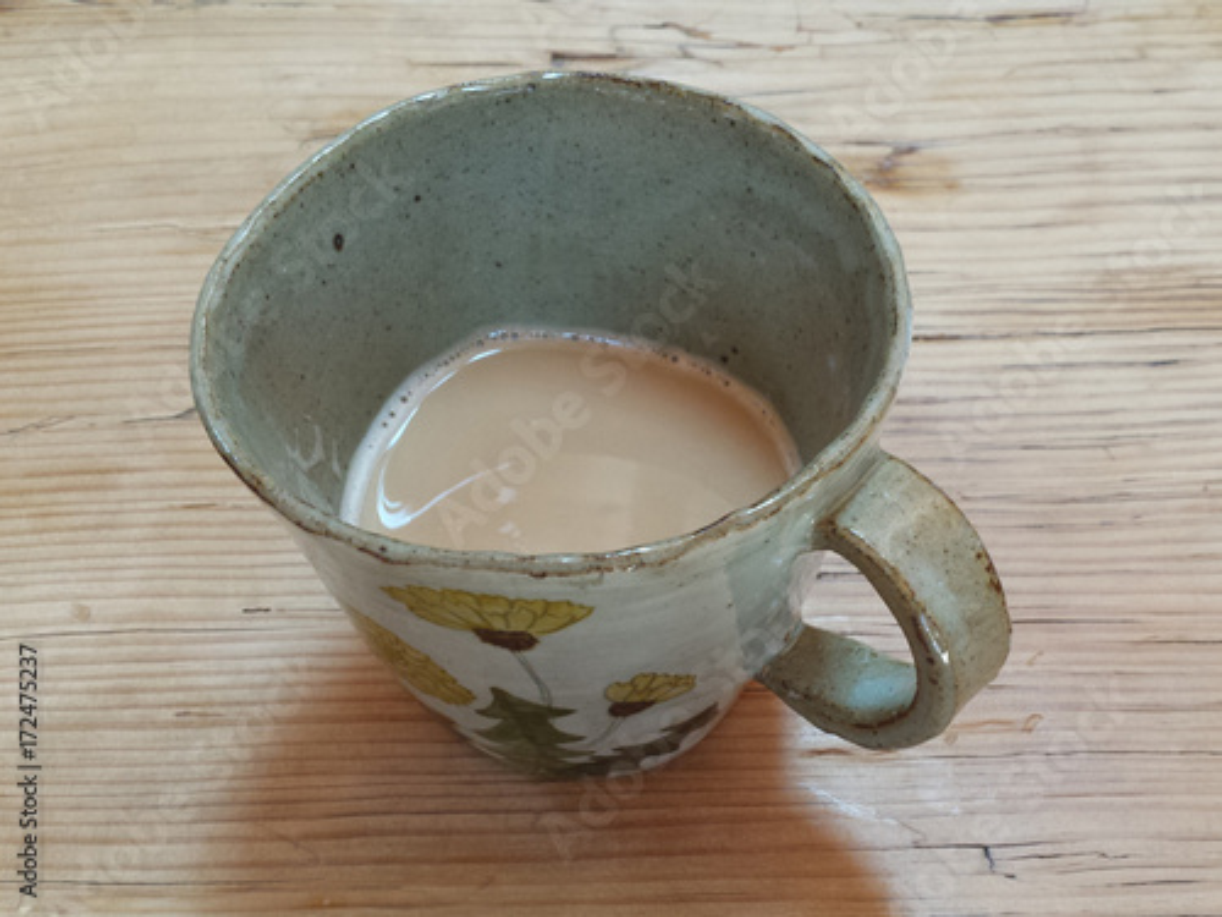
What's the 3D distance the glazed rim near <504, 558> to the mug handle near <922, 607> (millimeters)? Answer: Somewhere around 54 mm.
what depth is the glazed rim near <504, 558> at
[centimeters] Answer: The glazed rim near <504, 558> sits about 23.9 cm away.
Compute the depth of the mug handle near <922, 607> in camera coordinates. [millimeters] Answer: Looks like 253 mm.
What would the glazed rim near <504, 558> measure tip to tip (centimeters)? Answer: Somewhere around 9.0 cm.
